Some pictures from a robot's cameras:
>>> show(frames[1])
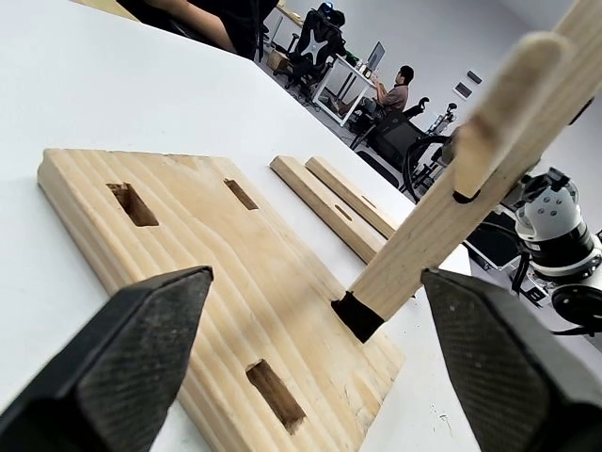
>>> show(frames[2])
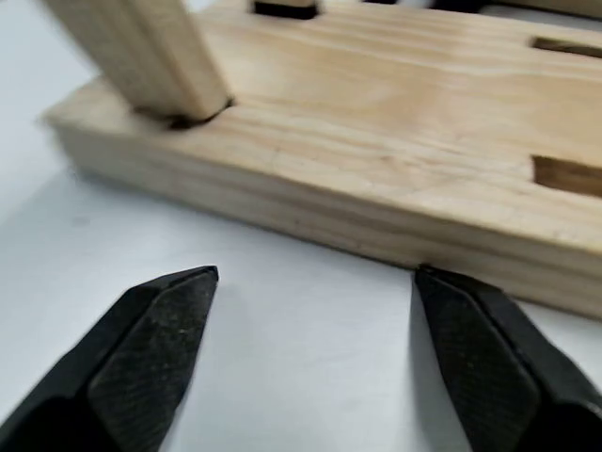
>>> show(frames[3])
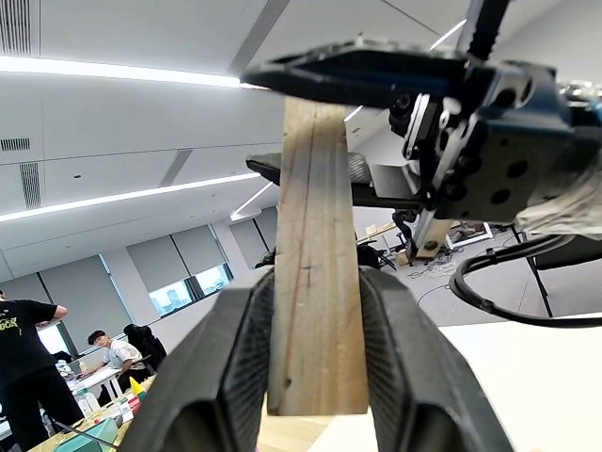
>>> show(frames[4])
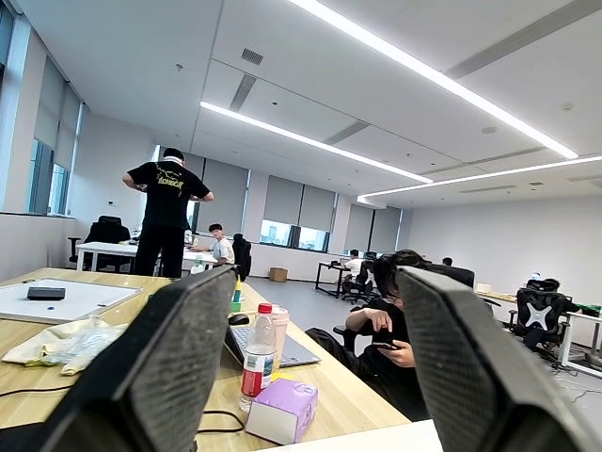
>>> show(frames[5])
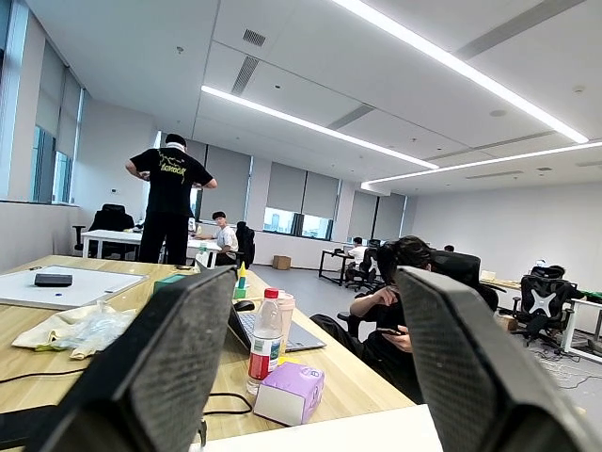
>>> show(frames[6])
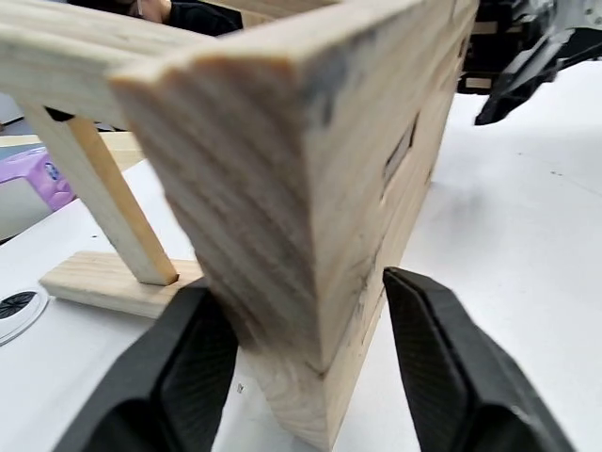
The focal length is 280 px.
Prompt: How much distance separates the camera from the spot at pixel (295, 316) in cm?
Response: I'd say 6.3 cm.

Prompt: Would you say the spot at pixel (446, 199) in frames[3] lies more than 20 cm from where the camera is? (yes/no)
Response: no

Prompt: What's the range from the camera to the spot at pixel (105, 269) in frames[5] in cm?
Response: It's roughly 110.3 cm from the lens.

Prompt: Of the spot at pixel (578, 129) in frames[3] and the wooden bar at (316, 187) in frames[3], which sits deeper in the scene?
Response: The spot at pixel (578, 129) in frames[3] is the more distant one.

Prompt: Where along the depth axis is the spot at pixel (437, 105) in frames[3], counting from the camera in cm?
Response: Maybe 13.8 cm.

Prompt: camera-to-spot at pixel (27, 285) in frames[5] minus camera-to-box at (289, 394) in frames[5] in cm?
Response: It's 34.7 cm farther away.

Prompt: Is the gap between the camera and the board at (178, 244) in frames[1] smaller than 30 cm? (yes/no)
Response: yes

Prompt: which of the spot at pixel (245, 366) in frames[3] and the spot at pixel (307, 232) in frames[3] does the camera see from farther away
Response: The spot at pixel (307, 232) in frames[3] is more distant.

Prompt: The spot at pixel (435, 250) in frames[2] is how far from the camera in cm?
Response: Around 8.9 cm.

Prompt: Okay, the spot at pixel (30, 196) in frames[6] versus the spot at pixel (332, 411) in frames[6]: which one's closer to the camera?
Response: The spot at pixel (332, 411) in frames[6] is the nearer one.

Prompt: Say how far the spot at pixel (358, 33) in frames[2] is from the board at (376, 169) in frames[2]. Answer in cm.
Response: The distance is about 10.4 cm.

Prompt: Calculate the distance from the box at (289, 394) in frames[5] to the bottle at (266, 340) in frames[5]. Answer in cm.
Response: Looks like 11.0 cm.

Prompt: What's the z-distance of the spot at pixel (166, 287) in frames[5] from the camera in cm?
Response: Roughly 7.0 cm from the viewpoint.

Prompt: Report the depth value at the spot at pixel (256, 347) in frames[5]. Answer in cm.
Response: That's 54.3 cm.

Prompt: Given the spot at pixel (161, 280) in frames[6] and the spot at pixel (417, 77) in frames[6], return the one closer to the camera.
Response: Closer: the spot at pixel (417, 77) in frames[6]

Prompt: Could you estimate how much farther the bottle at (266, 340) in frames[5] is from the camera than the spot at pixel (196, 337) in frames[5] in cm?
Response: 47.4 cm more distance.

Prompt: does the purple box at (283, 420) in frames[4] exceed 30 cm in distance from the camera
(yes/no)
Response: yes

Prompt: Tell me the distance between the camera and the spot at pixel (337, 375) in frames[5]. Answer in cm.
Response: 63.4 cm from the camera.

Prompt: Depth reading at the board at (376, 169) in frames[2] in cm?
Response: Close to 8.9 cm.

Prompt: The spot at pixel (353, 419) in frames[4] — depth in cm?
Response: The spot at pixel (353, 419) in frames[4] sits about 54.3 cm away.

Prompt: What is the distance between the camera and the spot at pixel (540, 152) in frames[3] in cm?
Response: The camera is 12.0 cm from the spot at pixel (540, 152) in frames[3].

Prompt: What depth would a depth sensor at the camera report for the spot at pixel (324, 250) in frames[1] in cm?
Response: I'd say 31.9 cm.

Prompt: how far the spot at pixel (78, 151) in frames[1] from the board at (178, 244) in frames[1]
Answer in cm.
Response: About 8.3 cm apart.

